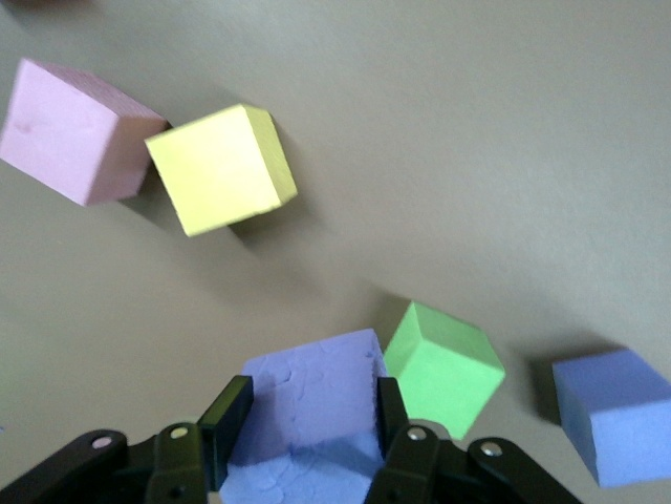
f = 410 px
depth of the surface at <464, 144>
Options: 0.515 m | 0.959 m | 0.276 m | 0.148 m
0.276 m
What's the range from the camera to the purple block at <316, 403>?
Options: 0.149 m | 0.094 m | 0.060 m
0.149 m
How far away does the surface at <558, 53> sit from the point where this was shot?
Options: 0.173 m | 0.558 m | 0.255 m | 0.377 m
0.255 m
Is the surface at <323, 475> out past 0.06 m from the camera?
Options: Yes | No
Yes
